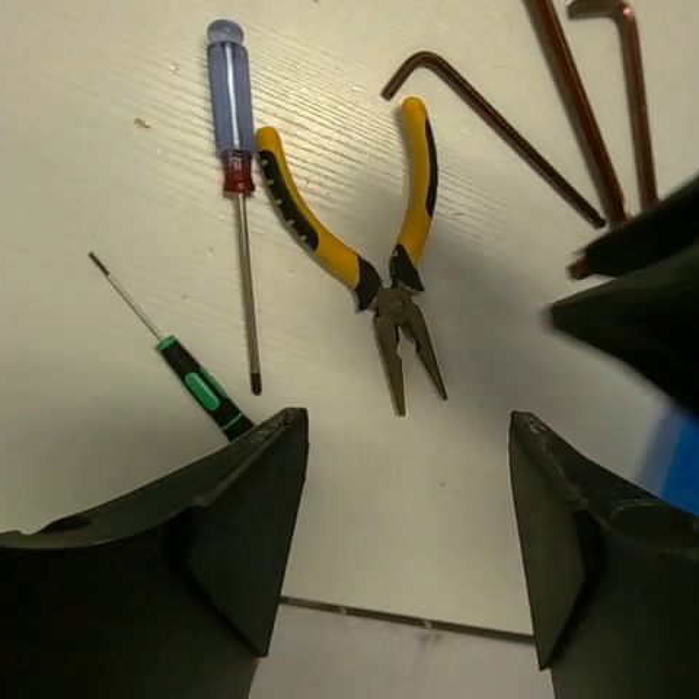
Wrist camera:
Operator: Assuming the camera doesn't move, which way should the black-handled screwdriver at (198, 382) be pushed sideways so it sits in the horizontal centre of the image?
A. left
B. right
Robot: B
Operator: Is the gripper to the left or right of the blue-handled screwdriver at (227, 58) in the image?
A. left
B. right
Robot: B
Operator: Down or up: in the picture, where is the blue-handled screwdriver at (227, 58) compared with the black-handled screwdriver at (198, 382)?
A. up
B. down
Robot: A
